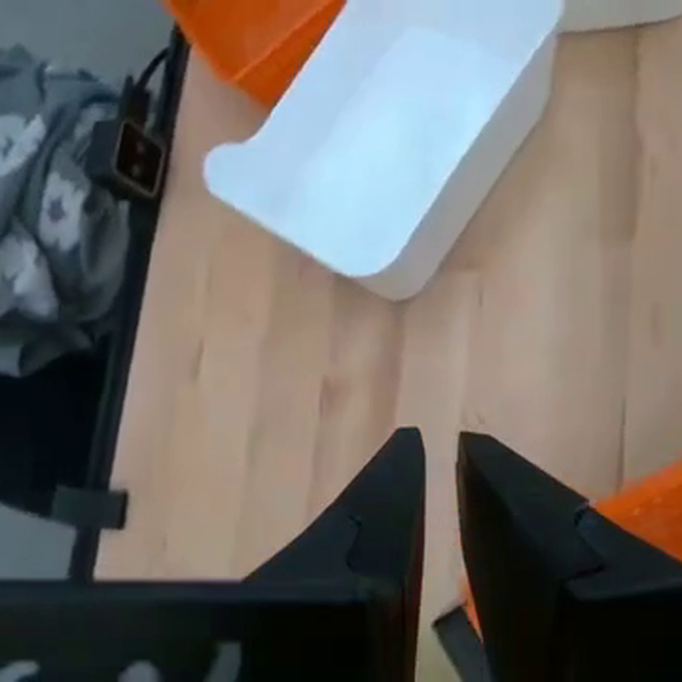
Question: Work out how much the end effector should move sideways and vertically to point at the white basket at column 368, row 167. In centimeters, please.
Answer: Left: 2.4 centimeters and up: 2.2 centimeters.

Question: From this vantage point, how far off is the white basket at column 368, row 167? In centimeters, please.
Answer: 42.0 centimeters.

